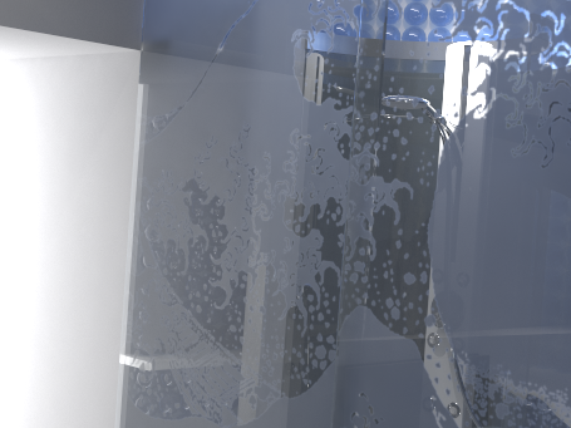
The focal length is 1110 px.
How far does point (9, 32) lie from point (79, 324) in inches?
45.7

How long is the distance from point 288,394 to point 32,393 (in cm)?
141

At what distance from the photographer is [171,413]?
12.4 ft

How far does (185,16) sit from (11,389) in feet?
5.69

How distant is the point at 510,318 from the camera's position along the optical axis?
2.87 meters

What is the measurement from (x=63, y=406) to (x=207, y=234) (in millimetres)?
1057

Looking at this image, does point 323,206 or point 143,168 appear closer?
point 323,206

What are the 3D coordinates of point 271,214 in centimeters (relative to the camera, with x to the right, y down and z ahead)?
(-4, 0, 348)

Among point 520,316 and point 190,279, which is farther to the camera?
point 190,279

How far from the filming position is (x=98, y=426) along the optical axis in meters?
4.08

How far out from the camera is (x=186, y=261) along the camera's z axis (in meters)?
3.75

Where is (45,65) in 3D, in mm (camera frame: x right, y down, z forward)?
(-960, -594, 4392)

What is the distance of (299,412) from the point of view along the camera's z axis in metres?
3.38

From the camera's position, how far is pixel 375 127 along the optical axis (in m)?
3.18

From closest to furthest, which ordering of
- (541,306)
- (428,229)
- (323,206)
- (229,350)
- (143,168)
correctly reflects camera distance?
(541,306)
(428,229)
(323,206)
(229,350)
(143,168)

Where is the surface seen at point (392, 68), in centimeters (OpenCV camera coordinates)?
(30, -41, 315)

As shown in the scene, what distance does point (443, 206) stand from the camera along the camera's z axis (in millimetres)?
3016

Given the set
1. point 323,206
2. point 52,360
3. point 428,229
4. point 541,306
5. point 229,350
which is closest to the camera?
point 541,306

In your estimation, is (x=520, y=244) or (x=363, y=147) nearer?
(x=520, y=244)

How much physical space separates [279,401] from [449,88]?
1.10 m

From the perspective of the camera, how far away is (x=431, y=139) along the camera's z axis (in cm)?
305

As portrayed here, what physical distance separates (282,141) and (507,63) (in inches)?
32.2

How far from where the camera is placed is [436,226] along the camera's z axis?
303 centimetres
